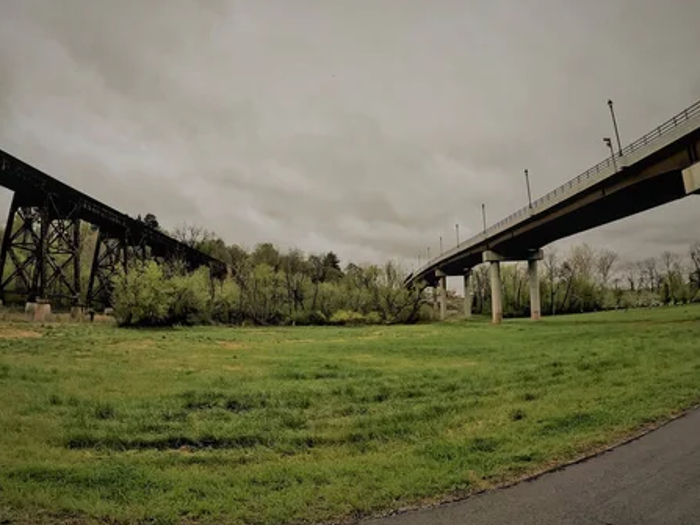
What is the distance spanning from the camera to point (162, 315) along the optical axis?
3827 cm

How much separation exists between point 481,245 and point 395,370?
159 ft

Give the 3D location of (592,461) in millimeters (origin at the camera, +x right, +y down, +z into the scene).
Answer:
(3765, 3086, 7204)

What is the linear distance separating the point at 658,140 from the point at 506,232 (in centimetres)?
2583

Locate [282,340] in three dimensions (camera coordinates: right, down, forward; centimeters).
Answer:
(-472, 537, 3001)

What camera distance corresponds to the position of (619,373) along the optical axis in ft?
44.6

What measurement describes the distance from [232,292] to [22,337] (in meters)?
31.2

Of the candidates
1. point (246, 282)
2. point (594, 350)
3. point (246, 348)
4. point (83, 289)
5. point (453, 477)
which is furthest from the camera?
point (246, 282)

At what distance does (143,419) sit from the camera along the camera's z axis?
977 cm

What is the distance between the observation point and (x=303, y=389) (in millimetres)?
12924

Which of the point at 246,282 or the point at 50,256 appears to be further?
the point at 246,282

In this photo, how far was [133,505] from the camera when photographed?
5855 millimetres

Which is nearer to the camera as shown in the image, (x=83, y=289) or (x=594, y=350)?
(x=594, y=350)

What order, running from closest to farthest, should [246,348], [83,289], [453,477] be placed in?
[453,477], [246,348], [83,289]

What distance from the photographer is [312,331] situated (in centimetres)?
4341

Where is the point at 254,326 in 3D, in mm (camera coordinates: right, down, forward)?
(-11696, 7732, 52365)

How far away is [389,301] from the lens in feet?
197

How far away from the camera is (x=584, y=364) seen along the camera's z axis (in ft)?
50.9

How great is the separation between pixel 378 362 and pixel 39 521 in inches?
578

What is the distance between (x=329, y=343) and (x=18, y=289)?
2719cm

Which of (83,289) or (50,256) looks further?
(83,289)

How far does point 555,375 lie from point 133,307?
34.4 m

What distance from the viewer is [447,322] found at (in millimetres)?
62156
